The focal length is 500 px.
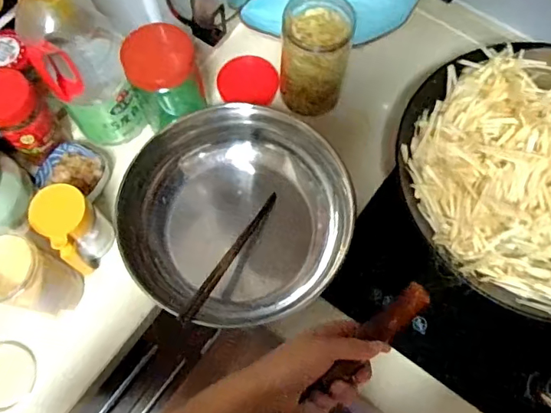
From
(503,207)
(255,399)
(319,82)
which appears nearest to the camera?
(255,399)

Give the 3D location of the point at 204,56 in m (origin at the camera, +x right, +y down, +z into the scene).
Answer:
(-0.113, -0.240, 0.800)

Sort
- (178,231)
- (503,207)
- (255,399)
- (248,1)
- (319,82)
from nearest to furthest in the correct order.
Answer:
(255,399)
(503,207)
(319,82)
(248,1)
(178,231)

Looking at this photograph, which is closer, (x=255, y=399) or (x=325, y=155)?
(x=255, y=399)

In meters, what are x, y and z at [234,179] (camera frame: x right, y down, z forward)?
(-0.063, -0.040, 0.757)

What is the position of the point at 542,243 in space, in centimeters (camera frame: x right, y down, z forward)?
(32.8, 4.5, 62.1)

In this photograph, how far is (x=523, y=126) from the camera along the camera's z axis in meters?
0.62

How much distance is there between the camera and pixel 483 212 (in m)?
0.61

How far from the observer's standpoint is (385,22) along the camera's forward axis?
2.726 ft

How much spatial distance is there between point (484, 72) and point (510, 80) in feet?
0.11

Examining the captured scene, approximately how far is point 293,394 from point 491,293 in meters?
0.26

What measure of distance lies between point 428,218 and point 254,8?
0.45 metres

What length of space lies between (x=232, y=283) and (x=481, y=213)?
1.175 feet

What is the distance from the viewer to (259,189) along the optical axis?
0.75 metres

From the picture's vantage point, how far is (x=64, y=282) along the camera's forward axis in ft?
2.11

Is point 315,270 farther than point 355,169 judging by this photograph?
No

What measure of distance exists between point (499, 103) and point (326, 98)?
0.24 meters

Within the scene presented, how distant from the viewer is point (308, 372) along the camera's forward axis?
1.519 feet

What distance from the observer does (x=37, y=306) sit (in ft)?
1.98

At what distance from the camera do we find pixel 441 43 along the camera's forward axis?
2.864ft

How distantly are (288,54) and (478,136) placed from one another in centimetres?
27.4

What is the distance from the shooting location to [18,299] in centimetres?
58.3

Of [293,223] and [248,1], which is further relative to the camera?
[248,1]
